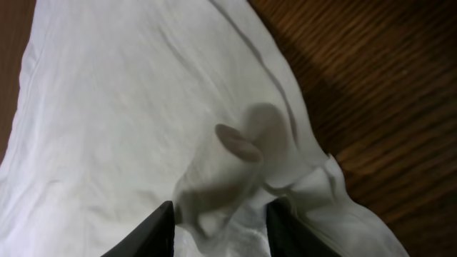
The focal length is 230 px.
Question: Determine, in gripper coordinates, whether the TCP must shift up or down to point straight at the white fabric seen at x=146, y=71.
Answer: Up.

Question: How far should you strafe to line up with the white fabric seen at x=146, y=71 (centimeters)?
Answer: 5cm to the left.

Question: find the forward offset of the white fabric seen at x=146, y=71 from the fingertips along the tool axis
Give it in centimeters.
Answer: 6cm.

